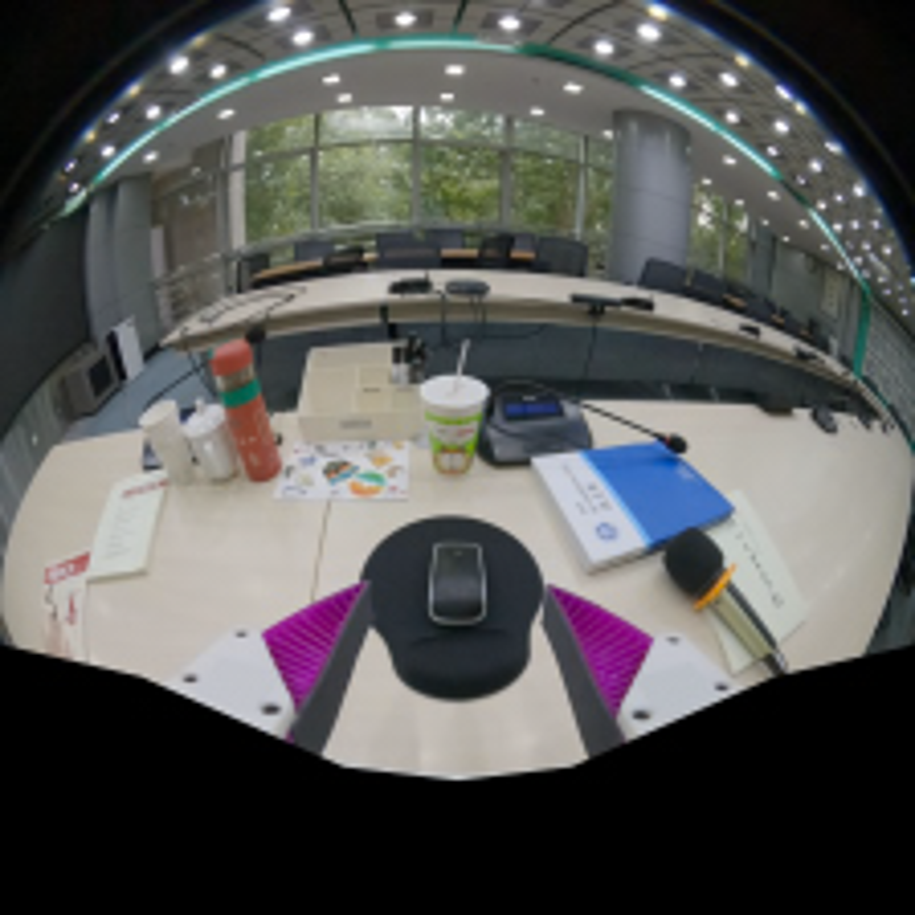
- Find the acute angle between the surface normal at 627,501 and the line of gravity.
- 1 degree
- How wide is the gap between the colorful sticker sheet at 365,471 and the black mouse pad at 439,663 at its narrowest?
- 6.7 centimeters
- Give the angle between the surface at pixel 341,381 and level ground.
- 29 degrees
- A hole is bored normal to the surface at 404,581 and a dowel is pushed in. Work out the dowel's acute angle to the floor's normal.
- 2 degrees
